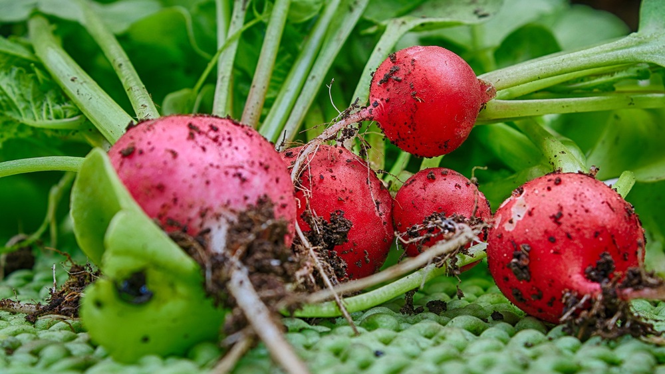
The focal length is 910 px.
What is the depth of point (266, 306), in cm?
14.8
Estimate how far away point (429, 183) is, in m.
0.192
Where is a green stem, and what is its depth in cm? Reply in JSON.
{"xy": [384, 291], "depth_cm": 17.3}
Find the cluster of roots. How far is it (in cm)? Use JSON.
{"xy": [257, 260], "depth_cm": 15.4}
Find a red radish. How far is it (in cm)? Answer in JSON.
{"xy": [201, 173], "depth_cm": 16.0}
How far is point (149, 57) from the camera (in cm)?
27.2
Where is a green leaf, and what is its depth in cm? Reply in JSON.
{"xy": [161, 292], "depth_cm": 15.1}
